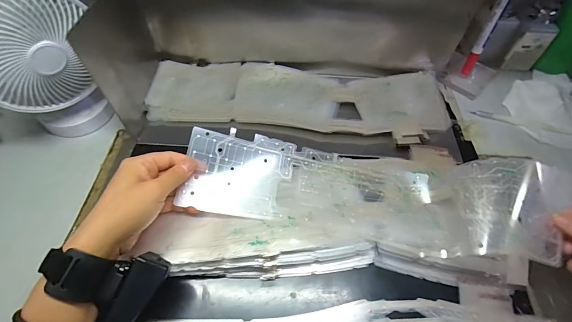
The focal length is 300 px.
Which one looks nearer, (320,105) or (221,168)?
(221,168)

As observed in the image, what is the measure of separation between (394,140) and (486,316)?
23.2cm

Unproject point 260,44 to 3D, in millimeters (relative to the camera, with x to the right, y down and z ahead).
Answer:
(-41, -189, 491)

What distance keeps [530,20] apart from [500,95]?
0.122 meters

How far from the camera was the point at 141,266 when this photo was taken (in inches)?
10.89

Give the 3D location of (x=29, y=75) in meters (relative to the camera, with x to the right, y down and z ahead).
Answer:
(-0.292, -0.097, 0.345)

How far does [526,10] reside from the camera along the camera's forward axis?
0.483 metres

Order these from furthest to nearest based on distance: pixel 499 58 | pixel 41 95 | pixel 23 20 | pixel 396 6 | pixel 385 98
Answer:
pixel 499 58
pixel 385 98
pixel 396 6
pixel 41 95
pixel 23 20

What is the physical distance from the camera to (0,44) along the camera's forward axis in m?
0.312

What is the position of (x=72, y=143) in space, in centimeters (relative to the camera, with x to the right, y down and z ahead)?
(-31.8, -2.5, 45.1)

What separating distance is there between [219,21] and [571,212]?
0.505 metres

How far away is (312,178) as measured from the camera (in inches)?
14.51

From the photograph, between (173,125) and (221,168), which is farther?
(173,125)

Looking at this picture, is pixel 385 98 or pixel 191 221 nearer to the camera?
pixel 191 221

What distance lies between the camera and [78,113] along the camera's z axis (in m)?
0.435

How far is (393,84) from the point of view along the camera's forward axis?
50.1cm

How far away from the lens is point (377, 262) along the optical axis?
348 mm

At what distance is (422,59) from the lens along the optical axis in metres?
0.493

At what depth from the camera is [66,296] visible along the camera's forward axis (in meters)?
0.238

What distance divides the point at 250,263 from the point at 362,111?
0.936 feet

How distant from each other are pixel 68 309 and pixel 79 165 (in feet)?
0.839

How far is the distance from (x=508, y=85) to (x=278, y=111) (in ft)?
1.274

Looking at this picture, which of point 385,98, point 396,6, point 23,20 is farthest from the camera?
point 385,98
